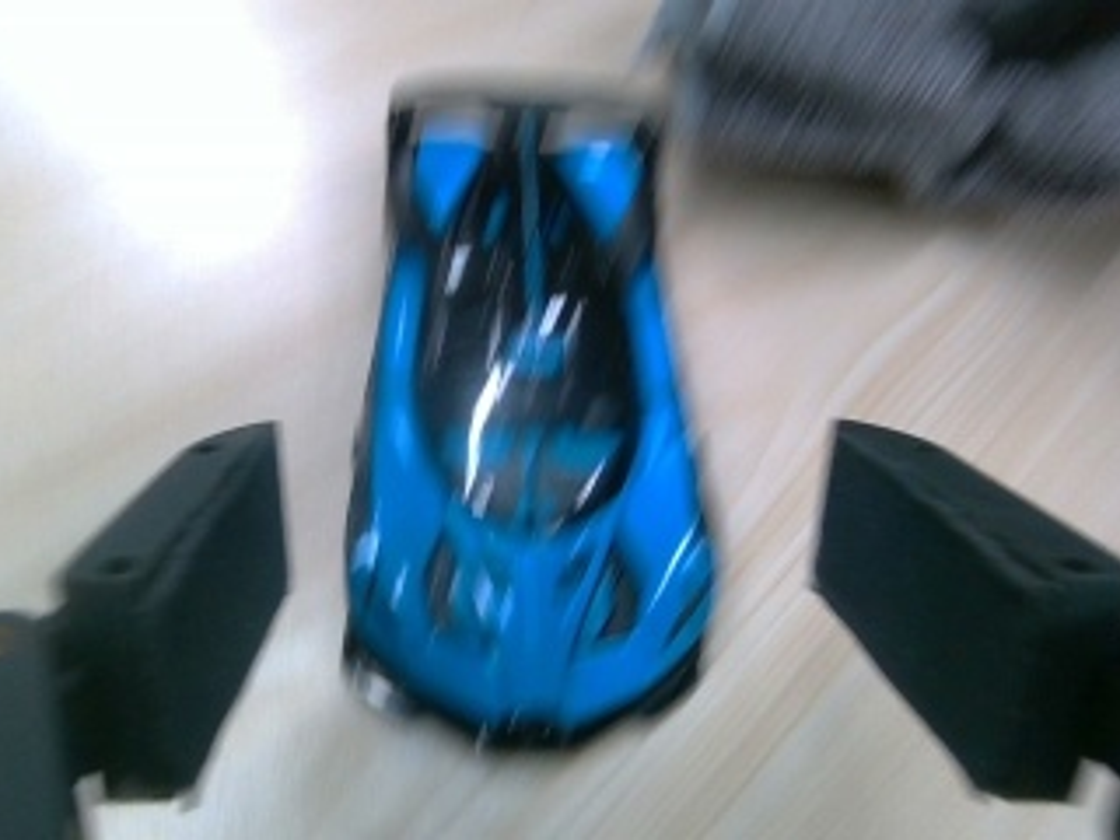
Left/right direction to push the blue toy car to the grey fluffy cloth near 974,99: right.
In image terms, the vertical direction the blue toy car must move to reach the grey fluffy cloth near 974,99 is up.
